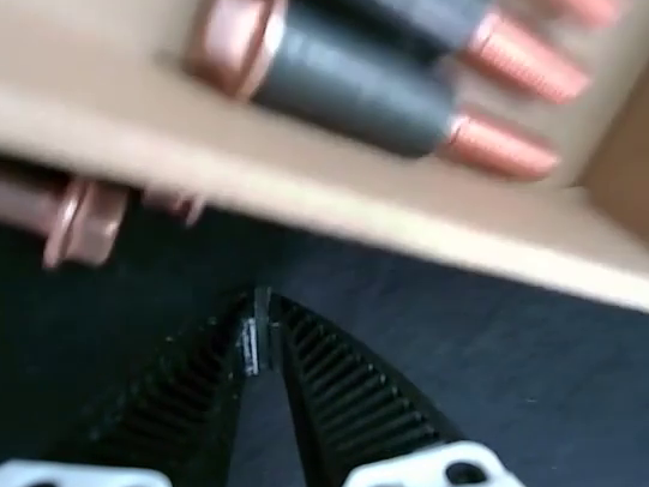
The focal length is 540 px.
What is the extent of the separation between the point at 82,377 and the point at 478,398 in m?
0.109

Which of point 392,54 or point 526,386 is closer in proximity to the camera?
point 392,54

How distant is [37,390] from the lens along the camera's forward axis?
0.137m

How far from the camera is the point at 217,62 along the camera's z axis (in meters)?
0.108

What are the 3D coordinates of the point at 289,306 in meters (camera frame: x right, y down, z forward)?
(-0.008, 0.014, 0.123)

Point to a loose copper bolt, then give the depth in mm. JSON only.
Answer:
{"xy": [72, 221], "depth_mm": 114}

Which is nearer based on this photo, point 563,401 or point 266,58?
point 266,58

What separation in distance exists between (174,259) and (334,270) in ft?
0.128

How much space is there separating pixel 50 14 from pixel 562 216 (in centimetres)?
12.1

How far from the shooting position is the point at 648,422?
0.176 metres

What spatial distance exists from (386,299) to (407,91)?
0.054m

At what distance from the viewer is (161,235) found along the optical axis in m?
0.127

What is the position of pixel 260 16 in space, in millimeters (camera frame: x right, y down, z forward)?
(-12, -44, 105)

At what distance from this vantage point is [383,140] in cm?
12.1

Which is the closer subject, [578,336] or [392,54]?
[392,54]

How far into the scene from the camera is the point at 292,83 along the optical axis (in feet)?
0.361

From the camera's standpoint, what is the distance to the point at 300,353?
0.355ft

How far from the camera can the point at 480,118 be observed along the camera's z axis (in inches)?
5.04
